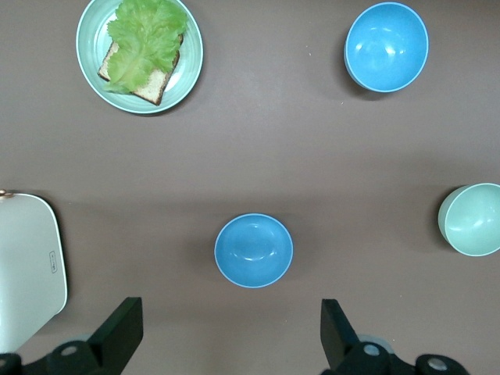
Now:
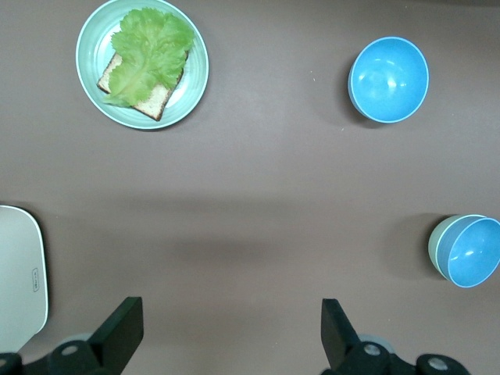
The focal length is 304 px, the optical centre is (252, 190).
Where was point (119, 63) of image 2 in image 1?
[116, 50]
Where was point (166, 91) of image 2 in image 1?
[164, 75]
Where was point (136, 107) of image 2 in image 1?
[136, 93]
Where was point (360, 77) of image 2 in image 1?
[357, 48]
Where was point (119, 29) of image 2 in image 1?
[115, 17]
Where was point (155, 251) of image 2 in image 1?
[163, 233]
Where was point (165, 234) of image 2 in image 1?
[171, 216]
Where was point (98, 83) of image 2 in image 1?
[99, 71]
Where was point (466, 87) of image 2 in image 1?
[471, 50]
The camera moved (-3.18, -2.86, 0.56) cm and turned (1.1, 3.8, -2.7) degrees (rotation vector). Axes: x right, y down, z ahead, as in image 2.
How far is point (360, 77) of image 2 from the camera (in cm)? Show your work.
Same point in image 1: (357, 48)
Lens distortion: small
With the camera's turn undone = (357, 48) rotated by (-1.1, -3.8, 2.7) degrees = (340, 62)
Shift in x = 340 - 360 = -20 px
Pixels from centre = 340 - 252 = 88 px
Depth = (focal length × move right - pixels from centre × move ahead) / shift = (304 × (-3.18) - 88 × 0.56) / (-20) = (-966.72 - 49.28) / (-20) = -1016 / (-20) = 50.8 cm
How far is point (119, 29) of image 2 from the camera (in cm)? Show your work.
Same point in image 1: (115, 17)
Lens distortion: small
With the camera's turn undone = (115, 17) rotated by (-1.1, -3.8, 2.7) degrees = (100, 12)
Shift in x = 100 - 119 = -19 px
Pixels from centre = 100 - 252 = -152 px
Depth = (focal length × move right - pixels from centre × move ahead) / shift = (304 × (-3.18) - (-152) × 0.56) / (-19) = (-966.72 - (-85.12)) / (-19) = -881.6 / (-19) = 46.4 cm
